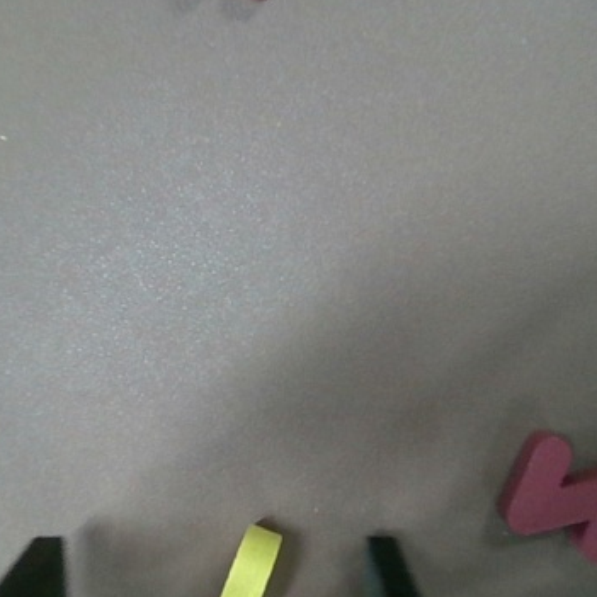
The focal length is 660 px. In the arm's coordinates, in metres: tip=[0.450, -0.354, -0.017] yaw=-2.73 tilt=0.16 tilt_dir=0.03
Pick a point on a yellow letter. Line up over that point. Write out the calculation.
Yellow letter: at (244, 592)
Going straight down, the gripper lands at: (214, 562)
Error right in the image ~ 0.011 m
Error up in the image ~ 0.003 m
Image right, in the arm's axes = (cos(yaw), sin(yaw)) = (cos(-2.73), sin(-2.73)) = (-0.916, -0.400)
Image up, in the arm's axes = (-sin(yaw), cos(yaw)) = (0.400, -0.916)
Move = error right * image right + error up * image up = 0.011 * (-0.916, -0.400) + 0.003 * (0.400, -0.916) = (-0.009, -0.007) m
New position = tip + move = (0.450, -0.354) + (-0.009, -0.007) = (0.441, -0.361) m
Length of the move = sqrt((-0.009)**2 + (-0.007)**2) = 0.011 m
Lined up before the move (within 0.02 m)? 0.011 < 0.02, so yes
